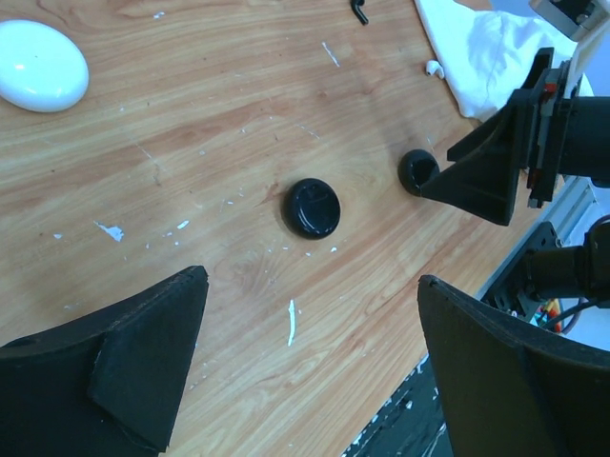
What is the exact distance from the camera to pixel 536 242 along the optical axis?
49.9 centimetres

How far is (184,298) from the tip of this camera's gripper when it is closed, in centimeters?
4.8

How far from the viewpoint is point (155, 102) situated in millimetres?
251

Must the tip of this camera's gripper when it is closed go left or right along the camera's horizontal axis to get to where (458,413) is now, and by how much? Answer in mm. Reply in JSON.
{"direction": "right", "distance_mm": 43}

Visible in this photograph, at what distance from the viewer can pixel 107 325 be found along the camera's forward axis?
8.7 centimetres

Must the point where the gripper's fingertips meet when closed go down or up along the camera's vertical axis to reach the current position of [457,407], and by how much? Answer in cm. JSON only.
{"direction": "down", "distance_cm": 3.1}

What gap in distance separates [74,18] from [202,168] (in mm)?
119

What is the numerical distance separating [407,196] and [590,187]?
50.3 centimetres

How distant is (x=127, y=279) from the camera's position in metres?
0.22

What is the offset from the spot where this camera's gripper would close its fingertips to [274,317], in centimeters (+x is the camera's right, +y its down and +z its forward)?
(-2.6, 4.4, 12.4)

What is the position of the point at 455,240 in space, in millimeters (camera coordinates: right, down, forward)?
(160, 9, 412)

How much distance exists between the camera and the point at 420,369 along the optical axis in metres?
0.35

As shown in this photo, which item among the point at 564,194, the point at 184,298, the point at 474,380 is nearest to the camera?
the point at 474,380

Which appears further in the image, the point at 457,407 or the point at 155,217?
the point at 155,217

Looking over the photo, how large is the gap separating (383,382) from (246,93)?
266mm

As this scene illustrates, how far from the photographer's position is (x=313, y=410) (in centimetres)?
27.8

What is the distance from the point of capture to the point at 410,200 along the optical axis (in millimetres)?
381

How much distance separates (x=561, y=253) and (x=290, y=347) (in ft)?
1.17

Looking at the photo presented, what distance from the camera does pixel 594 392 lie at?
5.4 cm

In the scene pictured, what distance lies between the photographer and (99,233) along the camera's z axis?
8.62 inches

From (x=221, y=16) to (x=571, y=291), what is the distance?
0.46 m

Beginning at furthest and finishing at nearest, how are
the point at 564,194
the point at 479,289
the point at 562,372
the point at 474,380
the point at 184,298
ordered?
the point at 564,194, the point at 479,289, the point at 184,298, the point at 474,380, the point at 562,372

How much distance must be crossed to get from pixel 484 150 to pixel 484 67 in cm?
27.4

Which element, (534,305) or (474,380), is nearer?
(474,380)

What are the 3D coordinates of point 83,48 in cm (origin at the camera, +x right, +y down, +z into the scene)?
(-14.3, -11.5, 23.0)

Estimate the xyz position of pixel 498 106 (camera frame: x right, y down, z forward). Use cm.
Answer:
(22.8, -15.4, 45.1)
